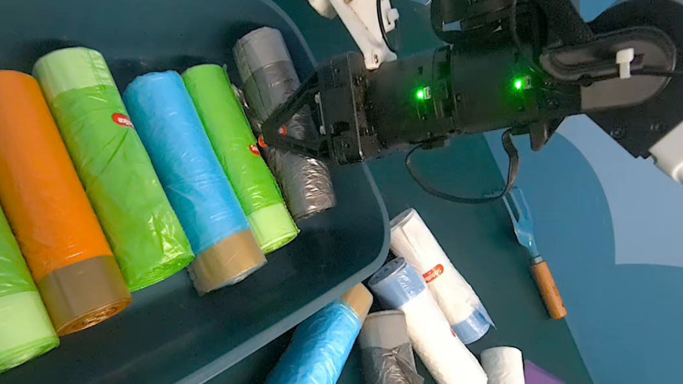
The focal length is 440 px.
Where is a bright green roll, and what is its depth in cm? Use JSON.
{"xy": [208, 85], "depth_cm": 33.1}
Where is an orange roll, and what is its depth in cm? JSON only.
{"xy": [20, 145], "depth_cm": 24.7}
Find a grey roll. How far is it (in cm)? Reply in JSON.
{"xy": [392, 380], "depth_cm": 37.0}
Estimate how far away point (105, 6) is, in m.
0.300
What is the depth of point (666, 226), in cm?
58.1
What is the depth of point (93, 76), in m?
0.277
